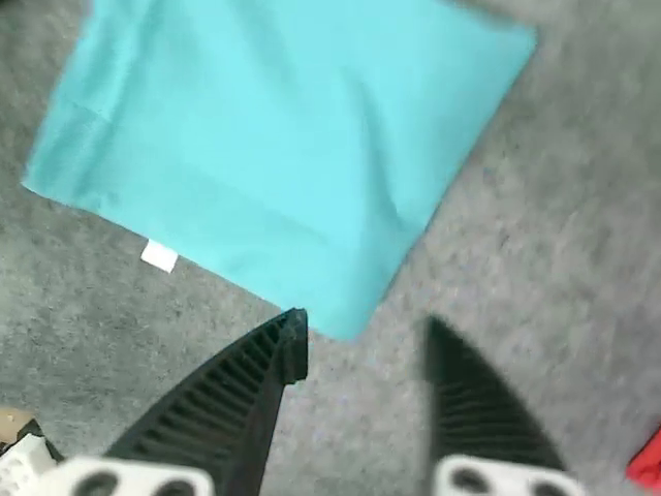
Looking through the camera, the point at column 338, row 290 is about 23.5 centimetres away.
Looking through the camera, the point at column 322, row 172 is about 21.8 centimetres away.
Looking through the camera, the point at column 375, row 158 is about 21.5 centimetres away.
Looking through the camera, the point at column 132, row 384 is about 25.5 centimetres away.
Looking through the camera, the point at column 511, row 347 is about 24.3 centimetres away.
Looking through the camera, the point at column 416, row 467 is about 26.8 centimetres away.
